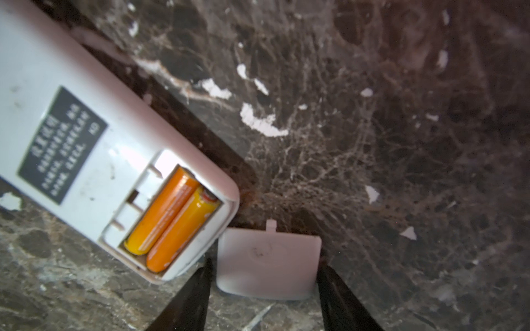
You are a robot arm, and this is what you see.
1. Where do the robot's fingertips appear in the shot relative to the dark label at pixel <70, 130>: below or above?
below
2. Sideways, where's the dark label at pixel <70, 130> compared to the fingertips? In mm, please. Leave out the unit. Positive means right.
-63
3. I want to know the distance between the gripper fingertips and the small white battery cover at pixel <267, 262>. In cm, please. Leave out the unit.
1.3
